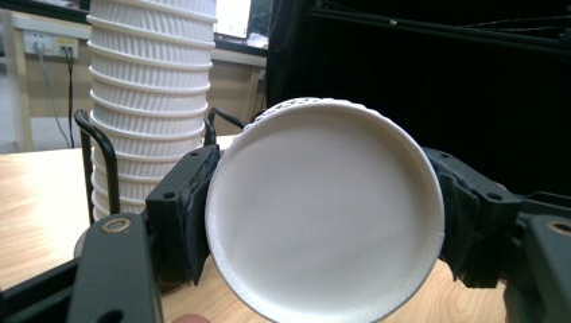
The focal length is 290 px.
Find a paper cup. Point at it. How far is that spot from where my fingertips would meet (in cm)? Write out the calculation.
Where the fingertips would meet: pixel (310, 181), depth ≈ 11.4 cm
Paper cup: pixel (326, 244), depth ≈ 8.6 cm
Ahead = object depth − fingertip depth = 8.6 − 11.4 = -2.8 cm
Right of the fingertips ≈ 0.2 cm
Down from the fingertips ≈ 1.7 cm
Distance = √(ahead² + right² + down²) = √((-2.8)² + 0.2² + 1.7²) = 3.3 cm
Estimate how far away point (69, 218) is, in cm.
28.6
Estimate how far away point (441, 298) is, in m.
0.301
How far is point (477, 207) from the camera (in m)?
0.074
